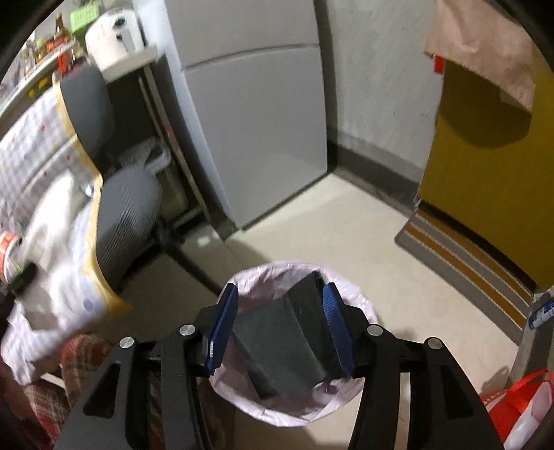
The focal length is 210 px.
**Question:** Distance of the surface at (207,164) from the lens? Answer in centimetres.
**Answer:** Approximately 65.2 cm

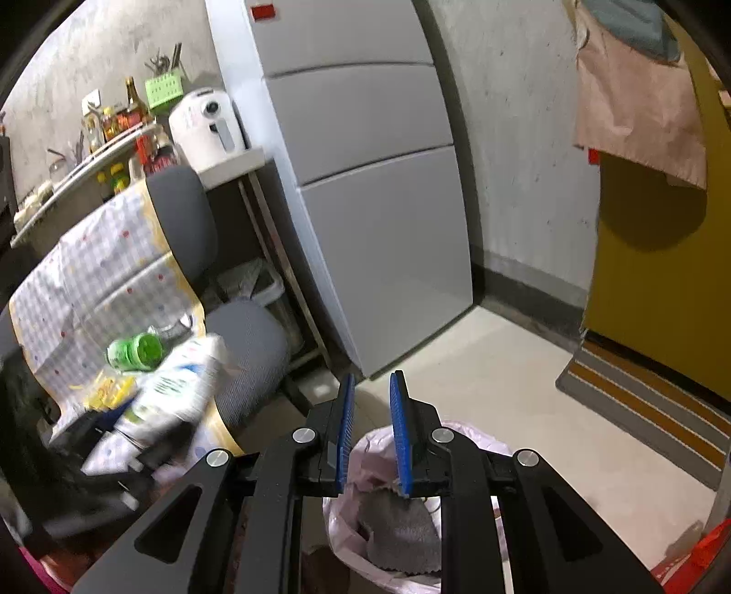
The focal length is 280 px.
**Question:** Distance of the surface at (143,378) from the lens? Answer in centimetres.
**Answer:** Approximately 38.0 cm

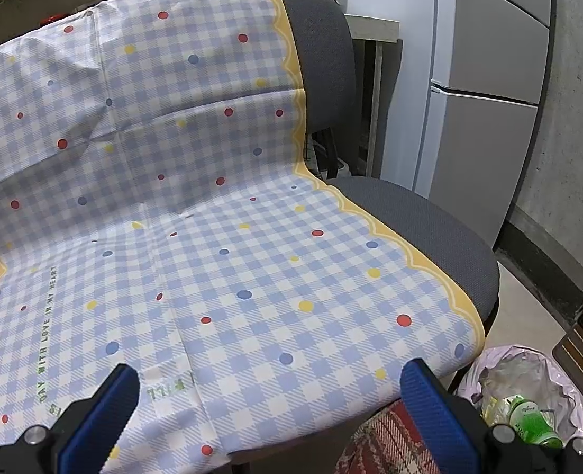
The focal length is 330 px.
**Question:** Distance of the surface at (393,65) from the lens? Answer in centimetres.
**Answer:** Approximately 67.9 cm

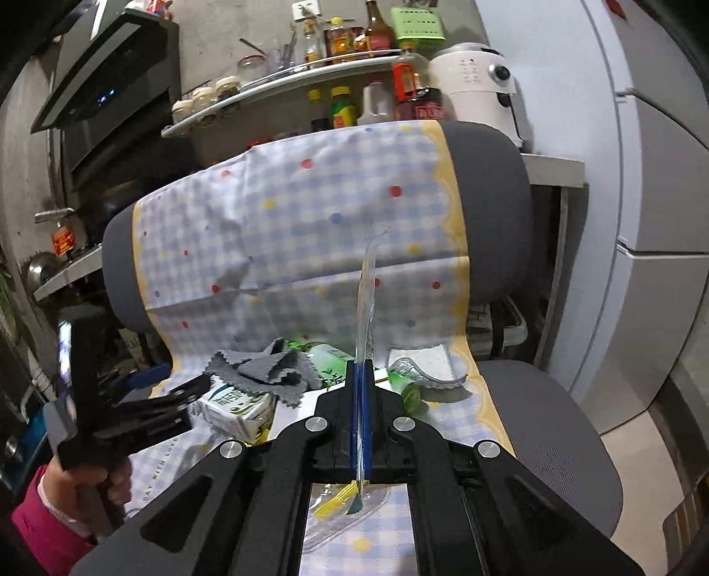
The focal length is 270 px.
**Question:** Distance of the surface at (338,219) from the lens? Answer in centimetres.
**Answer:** Approximately 34.2 cm

